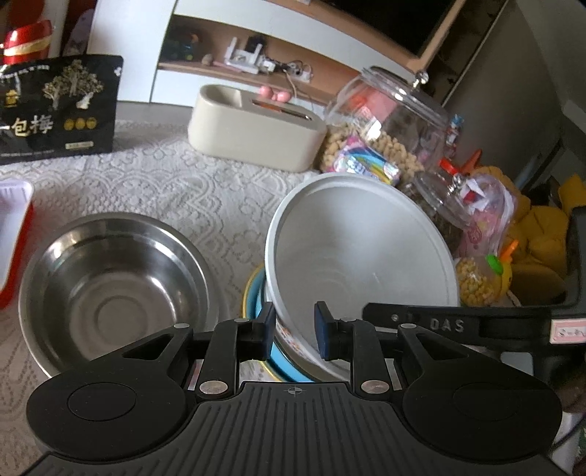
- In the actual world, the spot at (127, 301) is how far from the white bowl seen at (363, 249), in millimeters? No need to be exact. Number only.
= 222
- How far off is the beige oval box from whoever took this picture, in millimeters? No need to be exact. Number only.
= 427
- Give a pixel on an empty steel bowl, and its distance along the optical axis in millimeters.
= (114, 289), 226 millimeters
